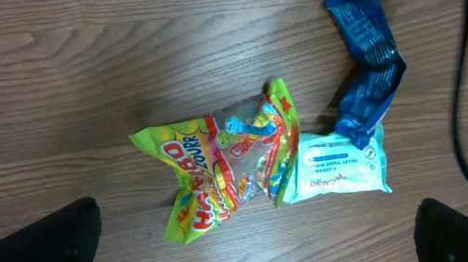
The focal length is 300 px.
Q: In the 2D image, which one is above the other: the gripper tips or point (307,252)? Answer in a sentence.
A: In the 2D image, the gripper tips are above point (307,252).
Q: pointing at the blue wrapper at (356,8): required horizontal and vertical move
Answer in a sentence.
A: In the wrist camera view, aligning the jaws with the blue wrapper at (356,8) takes a move of 108 mm to the right and 29 mm up.
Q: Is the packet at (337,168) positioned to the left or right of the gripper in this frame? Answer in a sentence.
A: Relative to the gripper, the packet at (337,168) is on the right.
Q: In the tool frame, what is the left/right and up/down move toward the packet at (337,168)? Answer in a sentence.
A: In gripper coordinates, pointing the fingers straight at the packet at (337,168) calls for a shift of 93 mm to the right and 133 mm down.
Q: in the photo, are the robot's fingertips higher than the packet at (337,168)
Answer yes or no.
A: No.
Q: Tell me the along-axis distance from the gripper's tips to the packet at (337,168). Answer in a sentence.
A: The forward distance from the fingertips along the gripper's pointing direction to the packet at (337,168) is 199 mm.
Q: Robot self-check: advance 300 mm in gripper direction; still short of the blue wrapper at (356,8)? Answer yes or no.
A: No.
